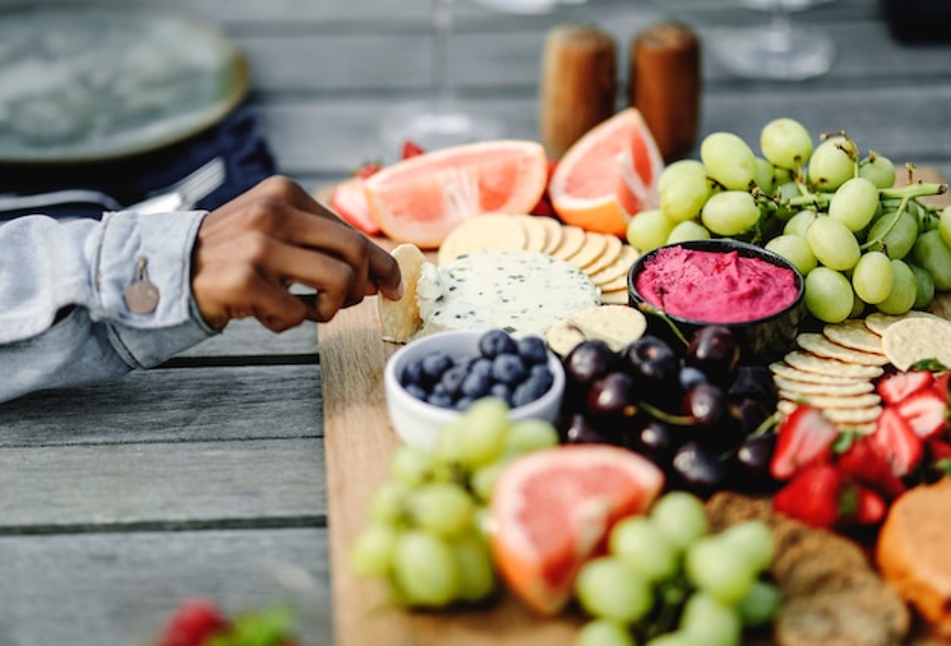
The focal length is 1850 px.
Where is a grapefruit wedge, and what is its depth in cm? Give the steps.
Location: (454, 189)
Edges: (369, 212), (547, 163)
Span in pixels = sqrt((547 - 369)^2 + (212 - 163)^2) = 185 px
Physical span ≈ 11.2 cm
Distance = focal length * physical span / span in pixels = 1850 * 11.2 / 185 = 112.0 cm
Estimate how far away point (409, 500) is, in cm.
81.8
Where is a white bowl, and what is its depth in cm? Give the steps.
Location: (435, 417)
Edges: (386, 392), (564, 385)
Span in pixels = sqrt((564 - 386)^2 + (392 - 385)^2) = 178 px
Physical span ≈ 8.7 cm
Distance = focal length * physical span / span in pixels = 1850 * 8.7 / 178 = 90.4 cm
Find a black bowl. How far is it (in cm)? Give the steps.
Location: (746, 332)
Edges: (628, 278), (801, 323)
Span in pixels = sqrt((801 - 628)^2 + (323 - 278)^2) = 179 px
Physical span ≈ 9.2 cm
Distance = focal length * physical span / span in pixels = 1850 * 9.2 / 179 = 95.1 cm
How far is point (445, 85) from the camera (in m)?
1.427
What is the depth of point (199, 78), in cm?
136.6
